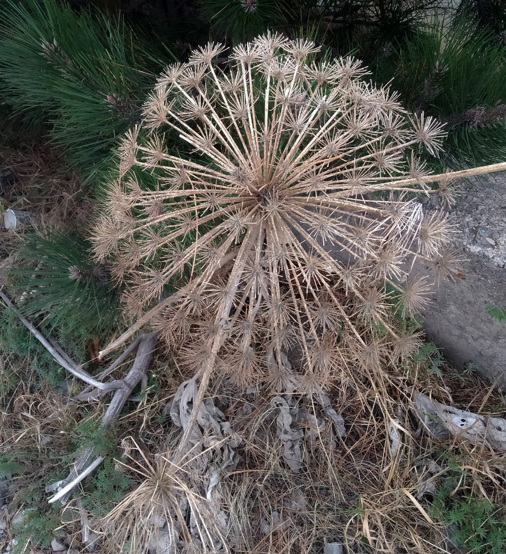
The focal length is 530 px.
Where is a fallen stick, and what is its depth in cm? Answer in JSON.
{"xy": [108, 415], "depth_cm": 99.2}
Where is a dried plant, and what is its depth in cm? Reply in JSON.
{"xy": [274, 214], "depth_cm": 63.6}
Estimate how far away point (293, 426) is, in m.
0.986
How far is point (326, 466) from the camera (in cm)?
97.5
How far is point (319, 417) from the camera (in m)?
0.985
